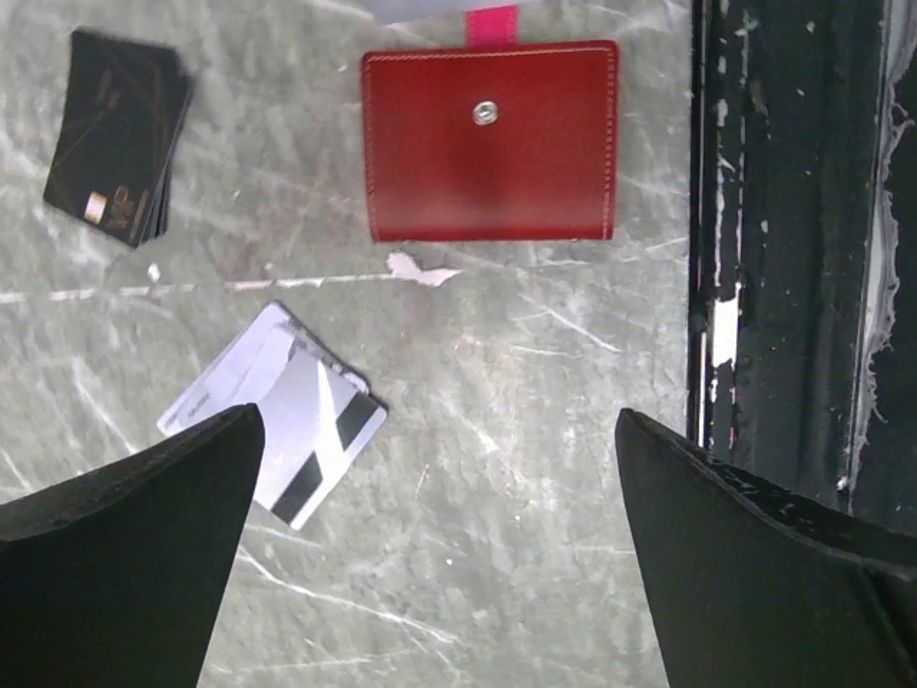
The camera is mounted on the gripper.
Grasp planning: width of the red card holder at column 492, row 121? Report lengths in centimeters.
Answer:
10.4 cm.
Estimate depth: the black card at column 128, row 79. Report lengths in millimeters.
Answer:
280 mm.
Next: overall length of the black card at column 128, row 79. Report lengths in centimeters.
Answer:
8.7 cm.
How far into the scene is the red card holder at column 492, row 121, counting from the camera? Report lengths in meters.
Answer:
0.252 m.
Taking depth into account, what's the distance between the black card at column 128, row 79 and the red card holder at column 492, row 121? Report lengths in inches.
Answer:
6.7 in.
